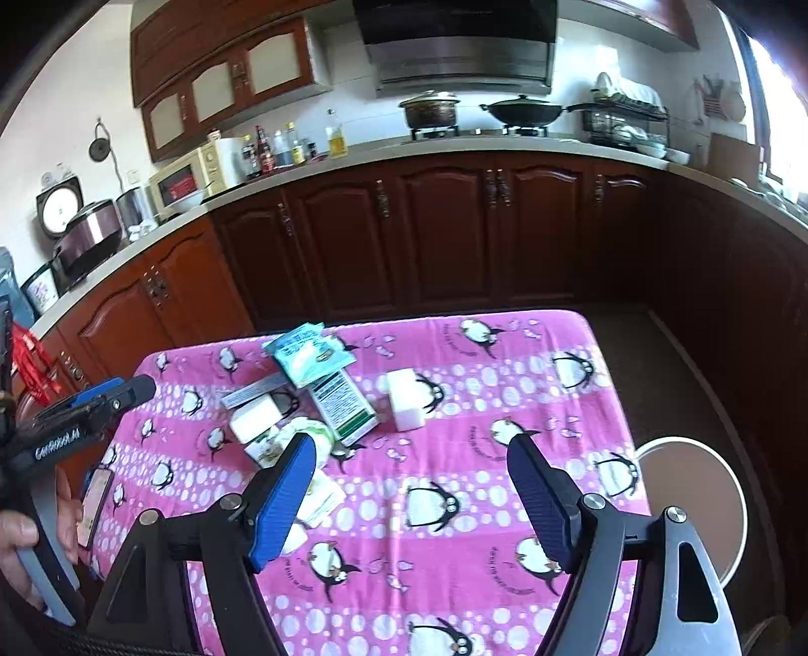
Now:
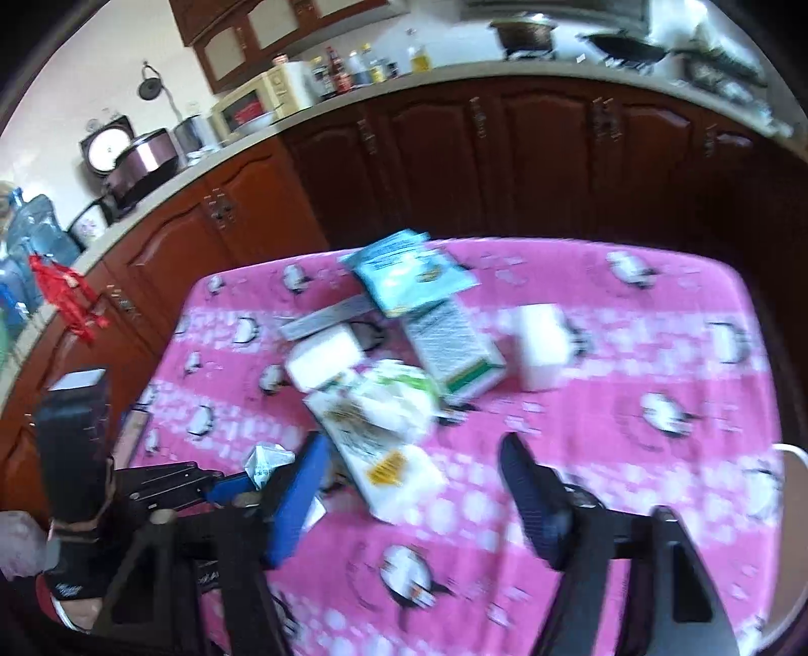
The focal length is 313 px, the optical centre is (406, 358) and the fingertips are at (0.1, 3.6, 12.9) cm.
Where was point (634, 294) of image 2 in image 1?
[483, 350]
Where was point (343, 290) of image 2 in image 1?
[265, 369]
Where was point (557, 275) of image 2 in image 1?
[422, 345]
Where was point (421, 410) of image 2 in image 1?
[325, 450]
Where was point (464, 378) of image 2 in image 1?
[352, 426]
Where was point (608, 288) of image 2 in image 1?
[462, 349]
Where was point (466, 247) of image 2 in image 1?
[352, 332]
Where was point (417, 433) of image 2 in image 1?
[323, 466]
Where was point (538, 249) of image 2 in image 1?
[408, 327]
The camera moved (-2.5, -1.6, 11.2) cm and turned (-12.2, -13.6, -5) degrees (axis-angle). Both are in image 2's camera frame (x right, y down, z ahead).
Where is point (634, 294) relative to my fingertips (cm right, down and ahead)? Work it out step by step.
Same point in image 1: (483, 350)
Lens distortion: too large to triangulate
Depth ≈ 22.8 cm
Right of the camera ≈ 21.0 cm
Down from the camera ≈ -5.9 cm
Offset = (right, down, depth) - fingertips = (21.0, -5.9, 22.8) - (0.1, 3.6, 12.9) = (20.9, -9.5, 9.9) cm
Would the fingertips close on that exact spot? no
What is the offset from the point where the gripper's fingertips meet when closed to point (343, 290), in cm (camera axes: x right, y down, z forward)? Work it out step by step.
Same point in image 1: (265, 369)
Lens distortion: small
Corrected for the turn = (265, 369) rotated by (12.2, 13.6, 5) degrees = (348, 295)
Parallax in x = 348 - 343 = 5 px, too small to triangulate
Depth ≈ 35.0 cm
Right of the camera ≈ -7.3 cm
Down from the camera ≈ -7.8 cm
Offset = (right, down, depth) - fingertips = (-7.3, -7.8, 35.0) - (0.1, 3.6, 12.9) = (-7.4, -11.4, 22.1) cm
Would the fingertips close on that exact spot? no
